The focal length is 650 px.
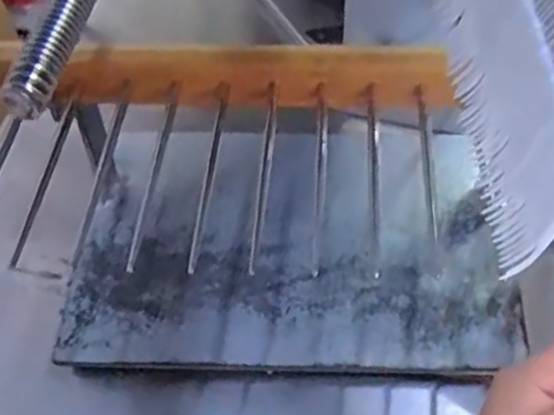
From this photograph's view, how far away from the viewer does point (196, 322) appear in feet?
1.376

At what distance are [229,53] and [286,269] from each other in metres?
0.141

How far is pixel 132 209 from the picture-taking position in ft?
1.566

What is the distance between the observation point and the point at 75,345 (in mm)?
408

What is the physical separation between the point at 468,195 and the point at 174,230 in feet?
0.689

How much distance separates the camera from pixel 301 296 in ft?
1.390

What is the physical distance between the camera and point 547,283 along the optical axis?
0.420 m

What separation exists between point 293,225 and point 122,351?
14.5 centimetres

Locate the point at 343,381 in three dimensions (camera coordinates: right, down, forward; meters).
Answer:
(0.043, 0.113, 0.404)

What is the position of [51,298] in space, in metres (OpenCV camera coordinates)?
(-0.154, 0.065, 0.451)

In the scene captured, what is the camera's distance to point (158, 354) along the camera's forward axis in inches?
16.00

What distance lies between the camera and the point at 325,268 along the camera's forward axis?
17.20 inches

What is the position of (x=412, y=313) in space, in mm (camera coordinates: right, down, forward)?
(88, 70, 411)

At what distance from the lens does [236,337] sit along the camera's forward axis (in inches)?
16.07

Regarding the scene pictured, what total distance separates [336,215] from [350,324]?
0.289 feet

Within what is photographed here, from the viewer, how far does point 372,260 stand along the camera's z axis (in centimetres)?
43.8

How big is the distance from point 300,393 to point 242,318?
61mm

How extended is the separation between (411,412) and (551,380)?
5.81 inches
